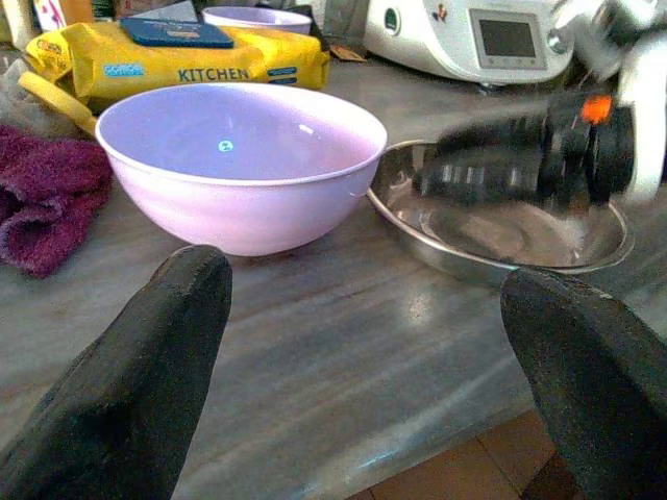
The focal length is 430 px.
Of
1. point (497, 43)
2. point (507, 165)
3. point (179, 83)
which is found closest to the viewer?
point (507, 165)

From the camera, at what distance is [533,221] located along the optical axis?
0.875ft

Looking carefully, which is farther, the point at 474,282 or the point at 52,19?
the point at 52,19

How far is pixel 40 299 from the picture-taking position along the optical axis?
17.9cm

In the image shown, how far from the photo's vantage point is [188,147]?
9.43 inches

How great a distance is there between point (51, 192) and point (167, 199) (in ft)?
0.26

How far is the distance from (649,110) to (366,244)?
0.14 metres

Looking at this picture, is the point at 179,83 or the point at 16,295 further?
the point at 179,83

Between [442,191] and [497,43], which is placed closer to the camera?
[442,191]

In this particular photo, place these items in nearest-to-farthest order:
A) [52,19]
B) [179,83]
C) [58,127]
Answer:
[58,127] → [179,83] → [52,19]

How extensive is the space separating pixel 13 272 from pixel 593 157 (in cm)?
26.4

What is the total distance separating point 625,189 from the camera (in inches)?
7.24

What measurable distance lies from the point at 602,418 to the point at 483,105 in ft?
1.65

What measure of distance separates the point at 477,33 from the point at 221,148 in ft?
1.42

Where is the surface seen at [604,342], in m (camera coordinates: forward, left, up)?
(0.066, -0.042, -0.015)

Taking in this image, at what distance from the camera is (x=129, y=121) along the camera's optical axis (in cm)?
20.6

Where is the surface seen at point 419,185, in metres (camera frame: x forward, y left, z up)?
(0.247, -0.049, 0.037)

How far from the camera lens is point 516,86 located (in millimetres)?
605

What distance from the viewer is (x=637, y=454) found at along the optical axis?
0.195 feet

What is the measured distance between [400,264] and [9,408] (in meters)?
0.17

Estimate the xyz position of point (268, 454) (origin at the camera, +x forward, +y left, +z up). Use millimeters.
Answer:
(135, 22, -66)

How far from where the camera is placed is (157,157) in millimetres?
219

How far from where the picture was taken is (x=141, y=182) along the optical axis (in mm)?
167
